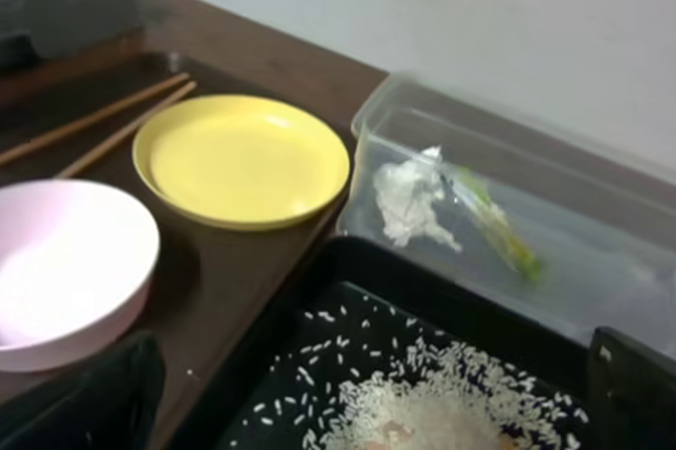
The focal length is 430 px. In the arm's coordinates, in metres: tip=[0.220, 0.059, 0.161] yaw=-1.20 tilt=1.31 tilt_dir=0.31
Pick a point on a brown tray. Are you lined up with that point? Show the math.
Brown tray: at (224, 269)
Going straight down, the gripper lands: below the picture
Offset right in the picture ≈ -0.071 m
Offset up in the picture ≈ 0.157 m
Picture right, in the arm's axes = (cos(yaw), sin(yaw)) = (cos(-1.20), sin(-1.20)) = (0.362, -0.932)
Picture up, in the arm's axes = (-sin(yaw), cos(yaw)) = (0.932, 0.362)
Move = offset right × picture right + offset up × picture up = -0.071 × (0.362, -0.932) + 0.157 × (0.932, 0.362) = (0.121, 0.123) m
Target = tip + move = (0.220, 0.059) + (0.121, 0.123) = (0.341, 0.182) m
Length of the move = √(0.121² + 0.123²) = 0.173 m
Lined up (within 0.02 m)? 0.173 ≥ 0.02, so no
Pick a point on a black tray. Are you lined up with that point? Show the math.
Black tray: at (353, 271)
Going straight down, the gripper lands: below the picture
Offset right in the picture ≈ 0.021 m
Offset up in the picture ≈ 0.164 m
Picture right, in the arm's axes = (cos(yaw), sin(yaw)) = (cos(-1.20), sin(-1.20)) = (0.362, -0.932)
Picture up, in the arm's axes = (-sin(yaw), cos(yaw)) = (0.932, 0.362)
Move = offset right × picture right + offset up × picture up = 0.021 × (0.362, -0.932) + 0.164 × (0.932, 0.362) = (0.160, 0.040) m
Target = tip + move = (0.220, 0.059) + (0.160, 0.040) = (0.380, 0.099) m
Length of the move = √(0.160² + 0.040²) = 0.165 m
Lined up (within 0.02 m)? 0.165 ≥ 0.02, so no
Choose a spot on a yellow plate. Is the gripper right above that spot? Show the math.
Yellow plate: at (241, 159)
Going straight down, the gripper lands: below the picture
Offset right in the picture ≈ -0.087 m
Offset up in the picture ≈ 0.283 m
Picture right, in the arm's axes = (cos(yaw), sin(yaw)) = (cos(-1.20), sin(-1.20)) = (0.362, -0.932)
Picture up, in the arm's axes = (-sin(yaw), cos(yaw)) = (0.932, 0.362)
Move = offset right × picture right + offset up × picture up = -0.087 × (0.362, -0.932) + 0.283 × (0.932, 0.362) = (0.232, 0.184) m
Target = tip + move = (0.220, 0.059) + (0.232, 0.184) = (0.452, 0.243) m
Length of the move = √(0.232² + 0.184²) = 0.296 m
Lined up (within 0.02 m)? 0.296 ≥ 0.02, so no
